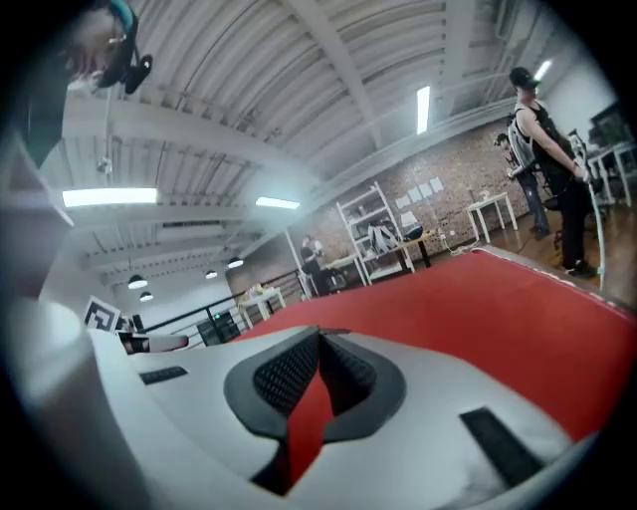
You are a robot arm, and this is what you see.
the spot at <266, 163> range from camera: 6.8 feet
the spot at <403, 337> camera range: 1.0 feet
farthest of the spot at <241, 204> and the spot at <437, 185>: the spot at <241, 204>
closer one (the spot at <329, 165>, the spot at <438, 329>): the spot at <438, 329>
